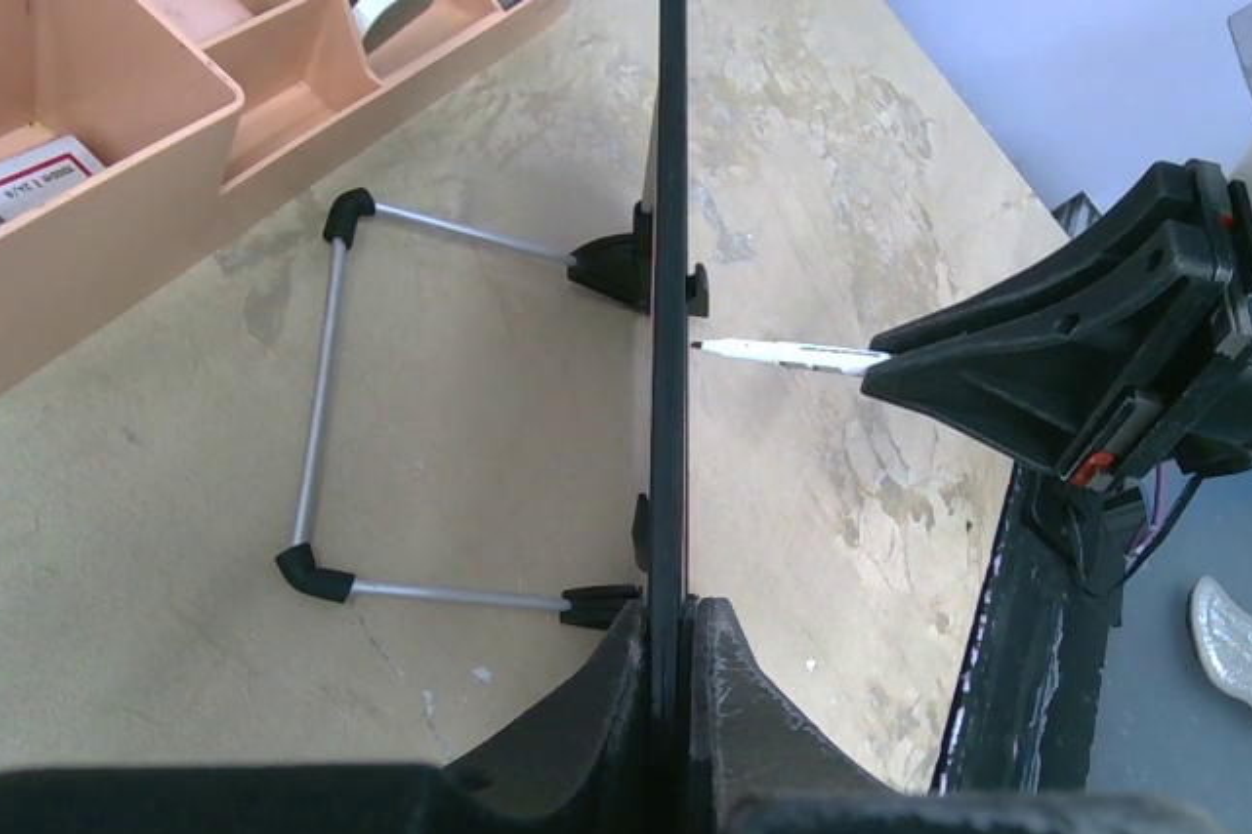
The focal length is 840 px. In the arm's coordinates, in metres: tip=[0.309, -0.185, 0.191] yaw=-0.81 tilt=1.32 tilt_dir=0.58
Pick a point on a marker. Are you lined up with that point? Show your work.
Marker: pixel (840, 360)
Spot straight below the gripper: (394, 733)
Error right in the picture: about 0.120 m
Error up in the picture: about 0.139 m
Picture right, in the arm's axes = (cos(yaw), sin(yaw)) = (cos(-0.81), sin(-0.81)) = (0.689, -0.724)
Picture up, in the arm's axes = (-sin(yaw), cos(yaw)) = (0.724, 0.689)
Move = error right * picture right + error up * picture up = 0.120 * (0.689, -0.724) + 0.139 * (0.724, 0.689) = (0.183, 0.009) m
Goal = tip + move = (0.309, -0.185) + (0.183, 0.009) = (0.492, -0.176) m
Length of the move = sqrt(0.183^2 + 0.009^2) = 0.183 m
Lined up (within 0.02 m)? 0.183 >= 0.02, so no
